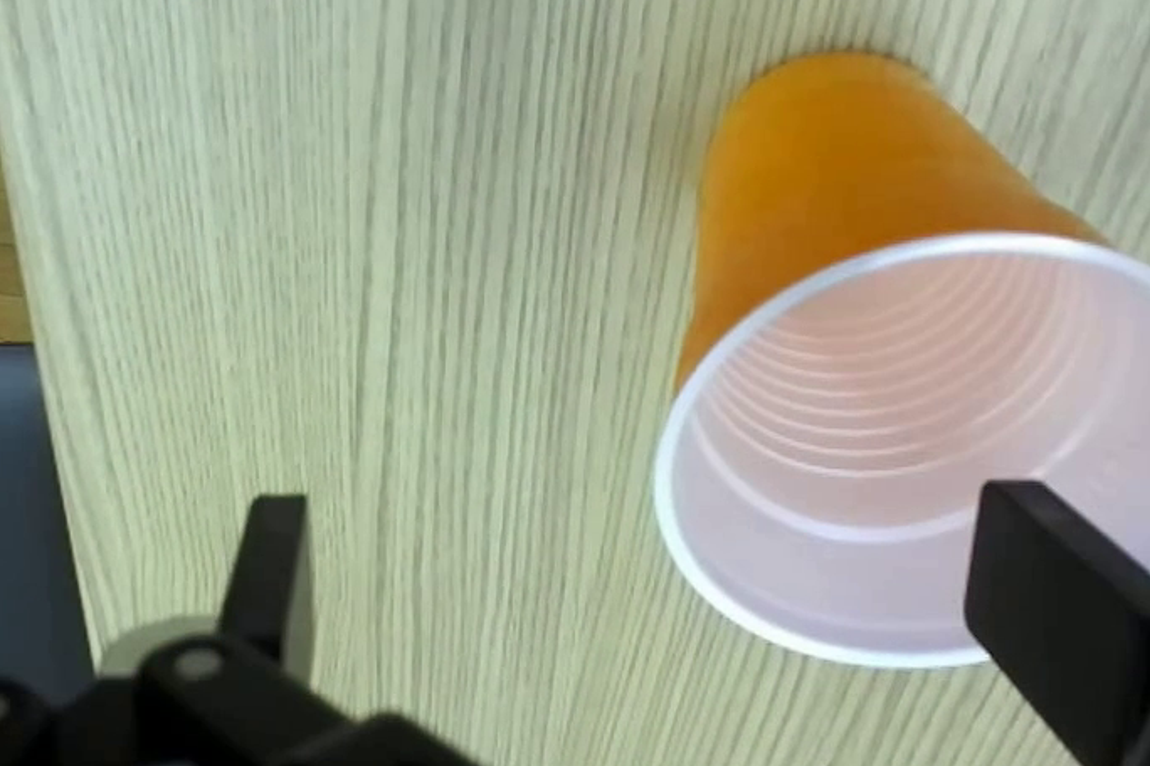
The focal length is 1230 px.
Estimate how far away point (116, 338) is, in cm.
35.2
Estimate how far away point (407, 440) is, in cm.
36.1
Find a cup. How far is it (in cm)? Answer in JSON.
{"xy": [933, 346], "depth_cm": 25.3}
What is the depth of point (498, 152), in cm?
30.5
